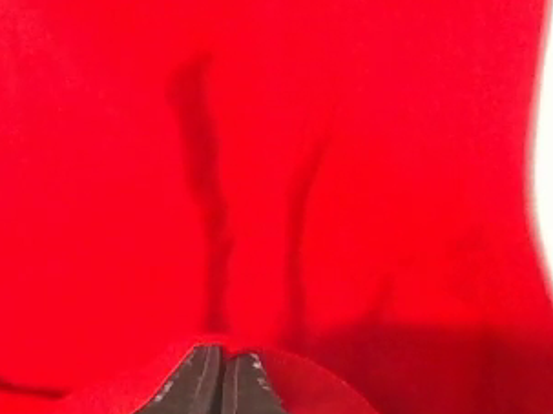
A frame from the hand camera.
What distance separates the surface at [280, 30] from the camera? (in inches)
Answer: 9.8 inches
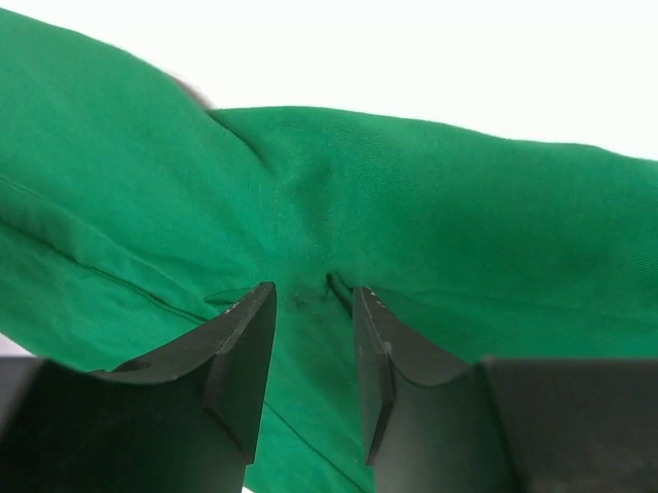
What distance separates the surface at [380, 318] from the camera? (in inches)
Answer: 4.3 inches
